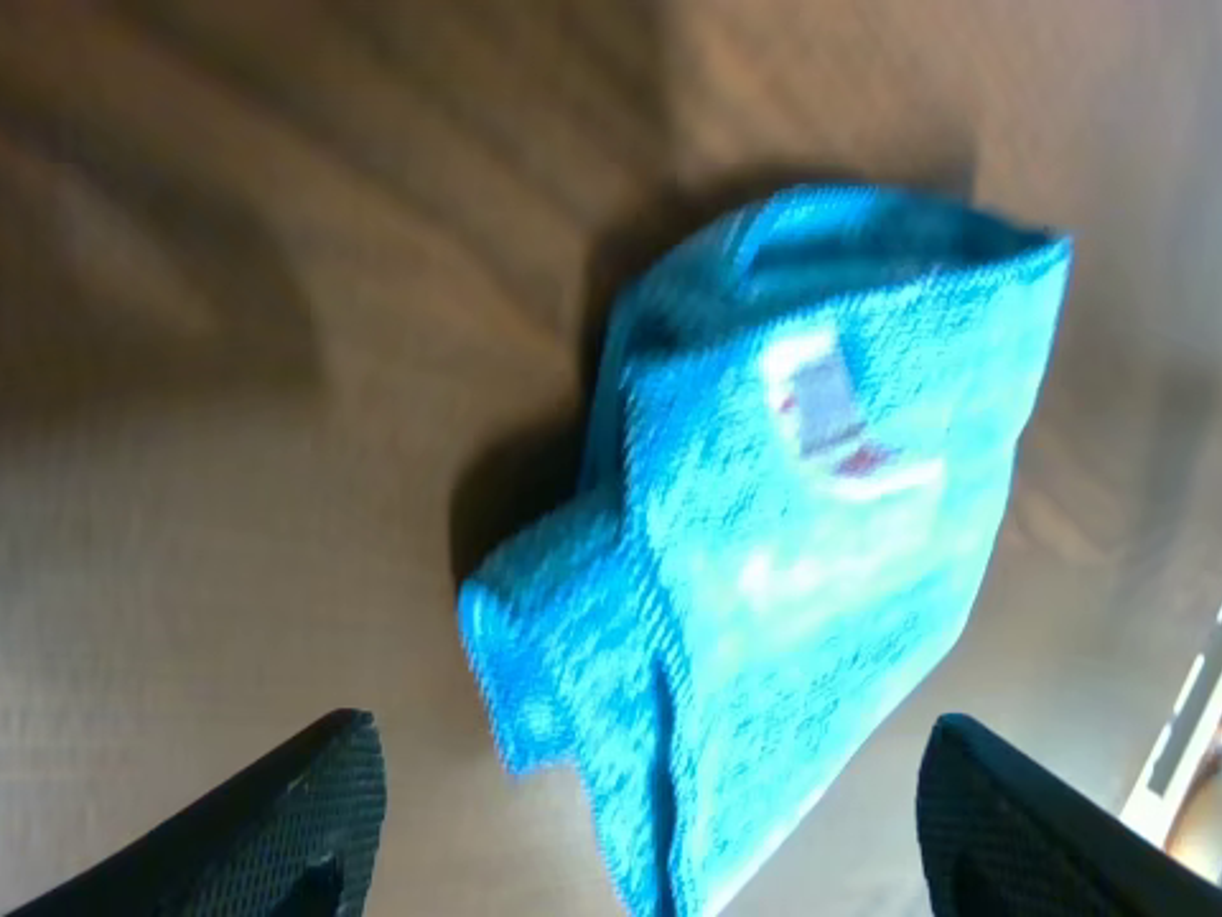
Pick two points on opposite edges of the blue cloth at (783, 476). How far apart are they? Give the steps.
Real size ≈ 16.3 cm
Edges: (596, 822), (934, 200)
Size in the image = √((934 - 596)² + (822 - 200)²) = 708 px
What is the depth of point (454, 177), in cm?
13.1
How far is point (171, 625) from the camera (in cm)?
12.5
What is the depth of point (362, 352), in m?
0.13
